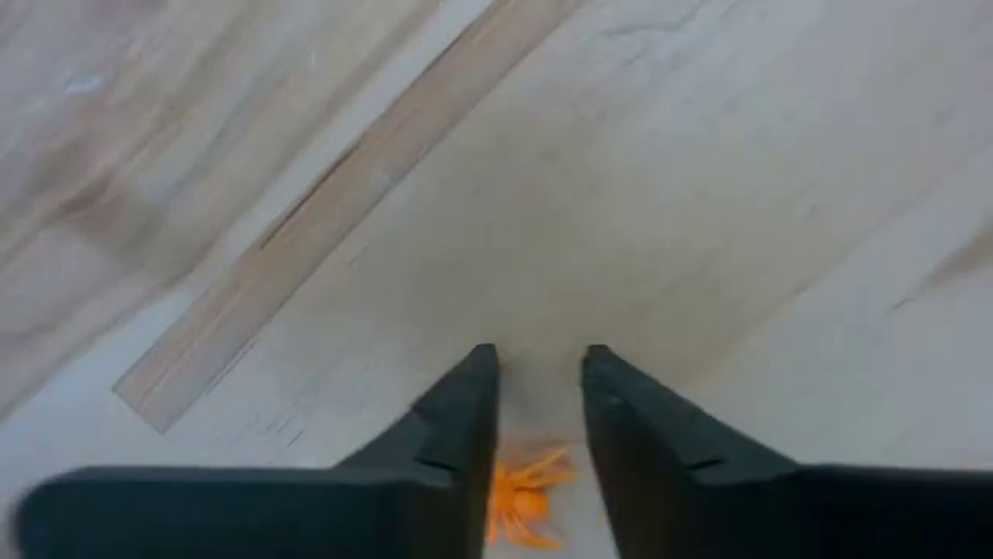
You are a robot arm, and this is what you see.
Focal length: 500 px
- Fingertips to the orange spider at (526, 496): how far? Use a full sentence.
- From the fingertips, the distance to the orange spider at (526, 496) comes to 3.2 cm.
